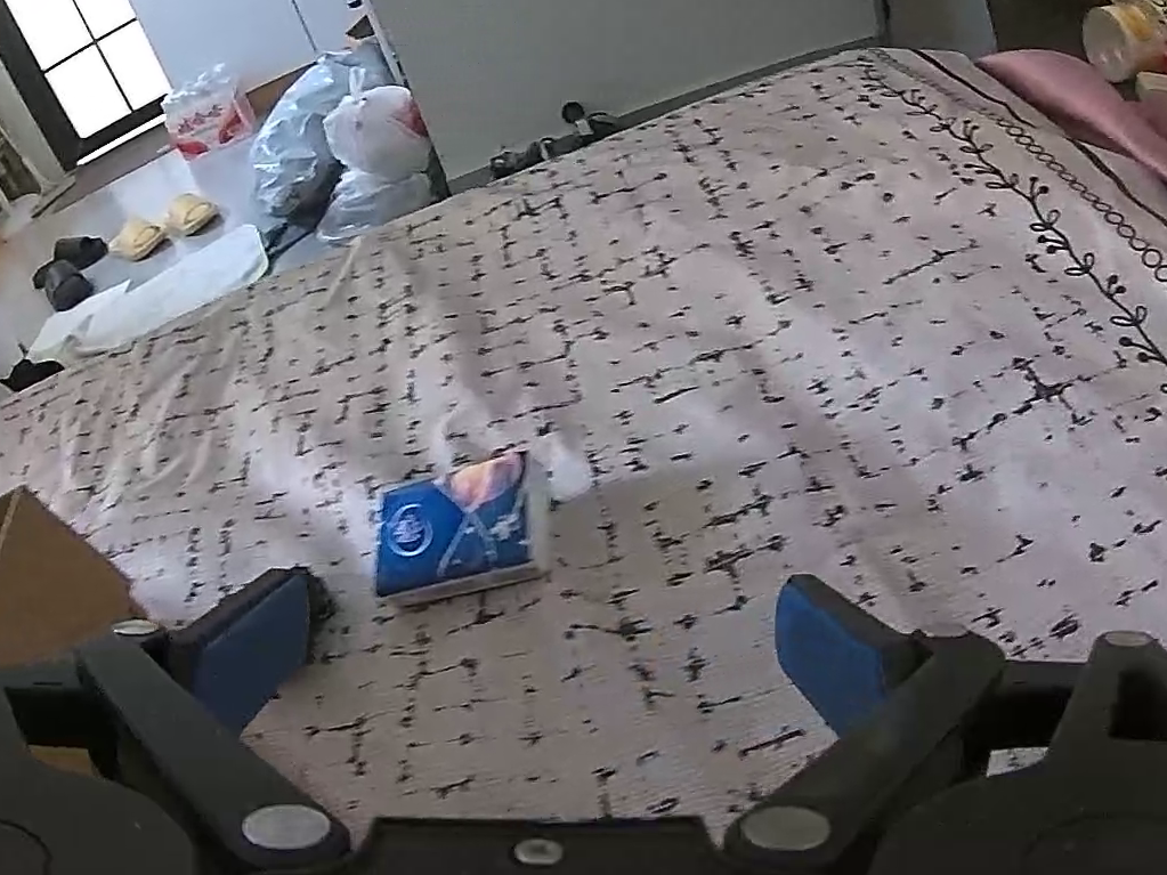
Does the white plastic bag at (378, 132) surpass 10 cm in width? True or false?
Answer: True
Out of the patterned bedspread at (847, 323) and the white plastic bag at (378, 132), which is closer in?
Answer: The patterned bedspread
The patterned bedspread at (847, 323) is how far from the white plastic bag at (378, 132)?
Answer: 130.2 cm
